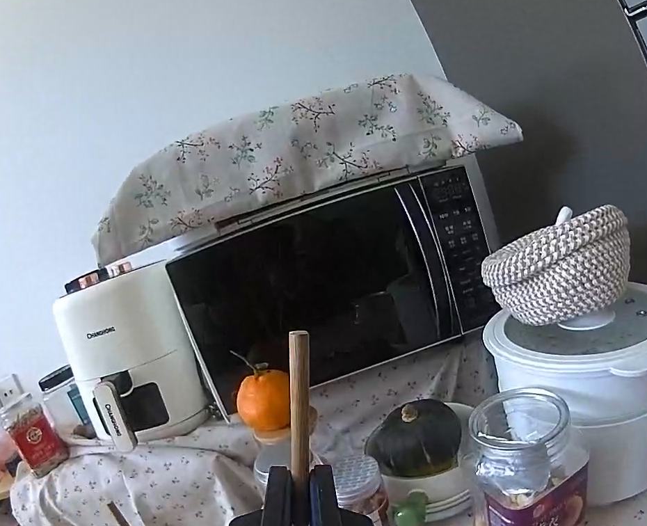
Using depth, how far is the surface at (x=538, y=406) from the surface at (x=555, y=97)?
49.2 cm
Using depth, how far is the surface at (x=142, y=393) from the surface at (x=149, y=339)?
8.9 cm
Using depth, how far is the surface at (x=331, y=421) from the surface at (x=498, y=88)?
65.9 cm
